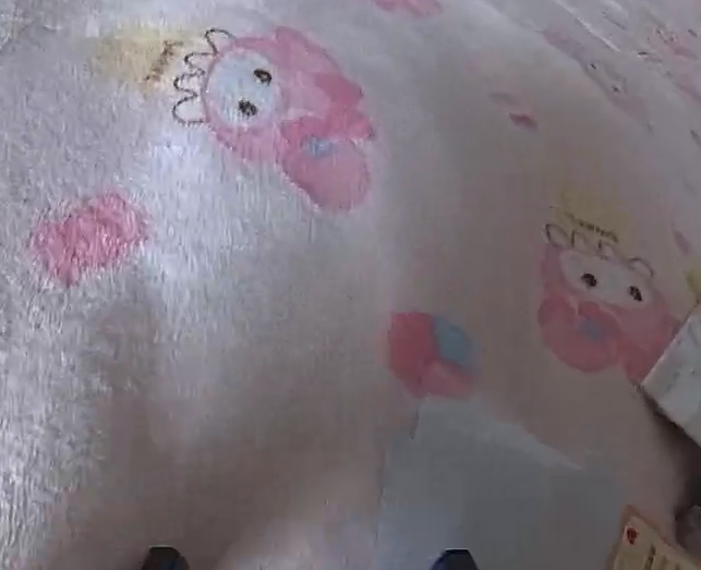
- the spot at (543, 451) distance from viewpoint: 7 in
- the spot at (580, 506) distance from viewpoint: 6 in
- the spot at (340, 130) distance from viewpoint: 9 in
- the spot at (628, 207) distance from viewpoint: 12 in
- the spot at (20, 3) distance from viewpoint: 8 in
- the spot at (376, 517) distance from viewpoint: 6 in
